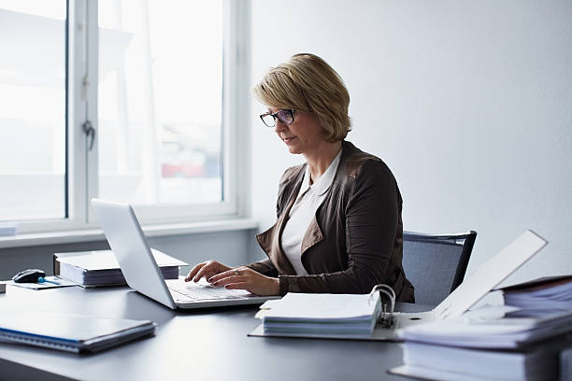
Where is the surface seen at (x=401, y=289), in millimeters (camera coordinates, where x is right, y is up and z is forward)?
(316, -270, 1777)

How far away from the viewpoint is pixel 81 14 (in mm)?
2828

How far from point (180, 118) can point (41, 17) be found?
875mm

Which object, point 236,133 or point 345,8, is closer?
point 345,8

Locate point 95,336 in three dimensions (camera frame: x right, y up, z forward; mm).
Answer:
(-325, -250, 1110)

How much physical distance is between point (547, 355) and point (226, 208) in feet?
9.30

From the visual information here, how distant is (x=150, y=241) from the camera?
3021mm

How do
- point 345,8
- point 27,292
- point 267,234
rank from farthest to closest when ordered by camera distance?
point 345,8 → point 267,234 → point 27,292

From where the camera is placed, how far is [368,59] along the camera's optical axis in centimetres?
295

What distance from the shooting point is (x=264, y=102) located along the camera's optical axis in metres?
1.99

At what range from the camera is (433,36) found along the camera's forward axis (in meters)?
2.71

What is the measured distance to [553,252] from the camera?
7.77 ft

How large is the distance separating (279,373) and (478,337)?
30 centimetres

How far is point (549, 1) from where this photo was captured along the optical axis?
2.36m

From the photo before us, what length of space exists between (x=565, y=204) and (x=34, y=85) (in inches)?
84.6

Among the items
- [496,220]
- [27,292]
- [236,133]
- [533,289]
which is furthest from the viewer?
[236,133]

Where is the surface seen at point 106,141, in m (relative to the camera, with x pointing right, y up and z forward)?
(-0.83, 0.23, 2.99)

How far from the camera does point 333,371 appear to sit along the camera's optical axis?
3.19ft

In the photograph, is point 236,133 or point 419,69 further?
point 236,133

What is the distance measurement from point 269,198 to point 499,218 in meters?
1.33

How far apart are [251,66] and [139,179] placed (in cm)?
90

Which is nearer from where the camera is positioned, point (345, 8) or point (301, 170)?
point (301, 170)

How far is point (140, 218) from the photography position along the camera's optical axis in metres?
3.17
